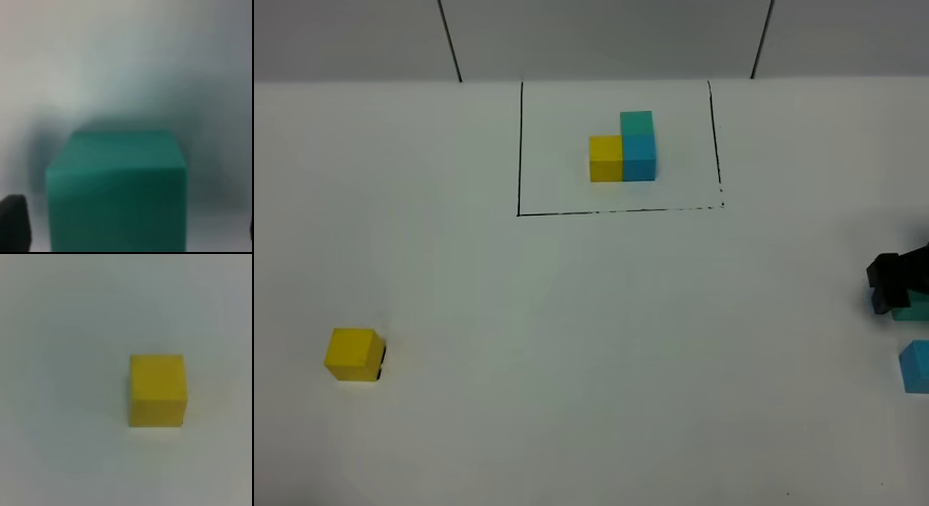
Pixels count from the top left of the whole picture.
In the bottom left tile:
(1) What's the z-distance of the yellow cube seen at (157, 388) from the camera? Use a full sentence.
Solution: The depth of the yellow cube seen at (157, 388) is 0.363 metres.
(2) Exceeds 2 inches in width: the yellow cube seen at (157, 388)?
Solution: no
